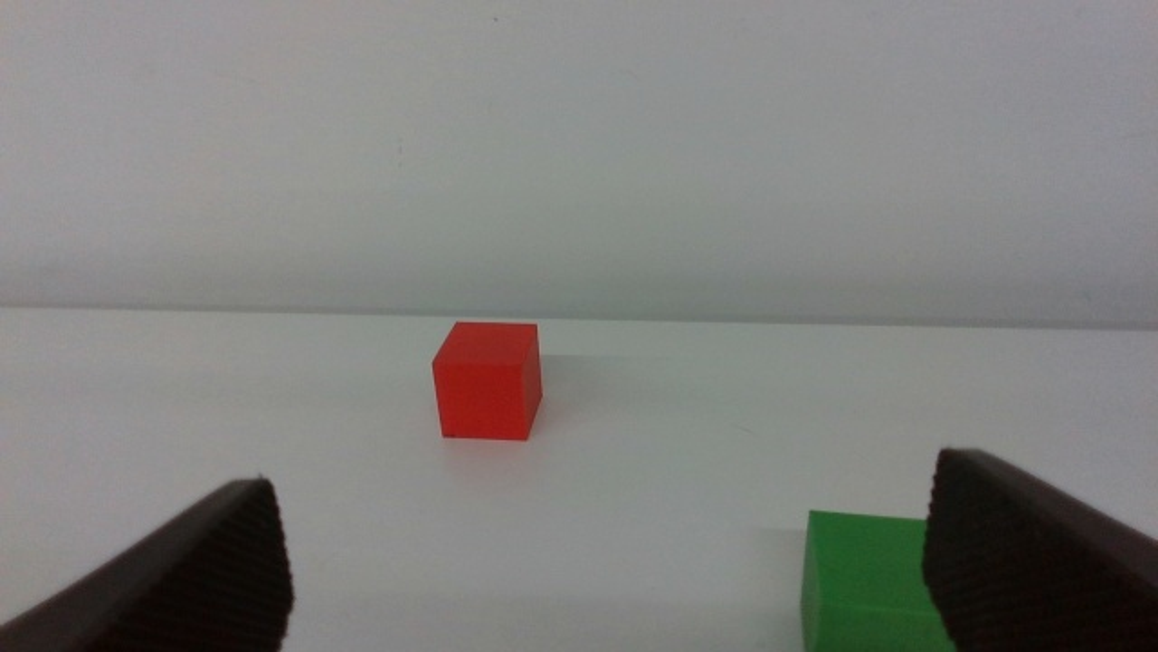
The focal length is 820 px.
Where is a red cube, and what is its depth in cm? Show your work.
Location: (485, 381)
Edges: (487, 323), (487, 439)
Size in the image = 439 - 323 = 116 px
Physical size ≈ 6.7 cm
Distance = focal length · physical size / size in the image = 820 · 6.7 / 116 = 47.4 cm
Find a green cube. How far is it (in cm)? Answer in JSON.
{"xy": [871, 578], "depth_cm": 28.2}
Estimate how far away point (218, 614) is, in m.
0.097
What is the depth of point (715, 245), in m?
0.627
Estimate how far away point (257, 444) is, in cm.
46.3
